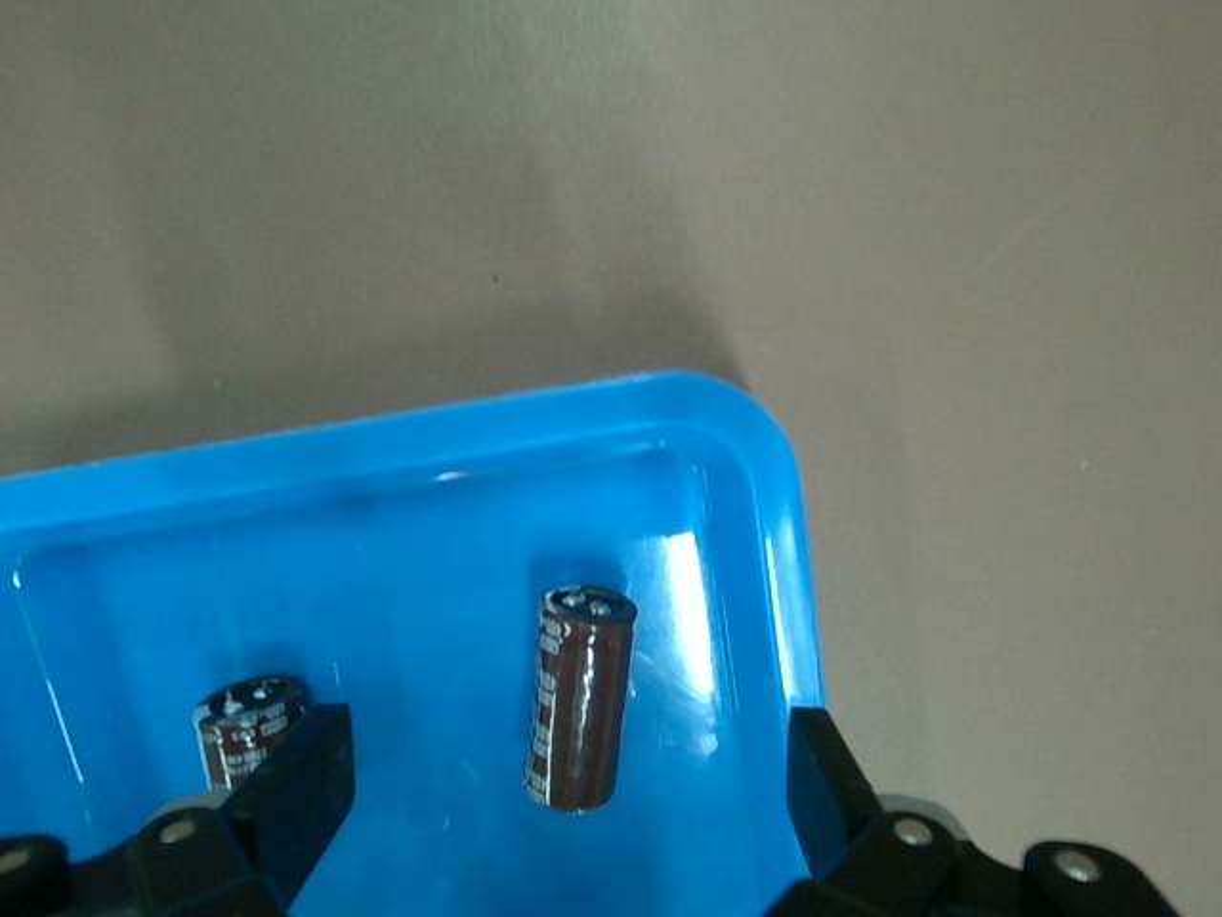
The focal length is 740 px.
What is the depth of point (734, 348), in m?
0.227
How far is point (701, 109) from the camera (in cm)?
21.5
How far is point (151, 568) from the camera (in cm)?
23.0
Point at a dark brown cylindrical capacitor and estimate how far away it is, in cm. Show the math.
Position in the image: (579, 702)
Edges: (569, 813), (590, 585)
Size in the image = sqrt((590 - 569)^2 + (813 - 585)^2) = 229 px
Physical size: about 6.8 cm
Distance = focal length * physical size / size in the image = 740 * 6.8 / 229 = 22.0 cm
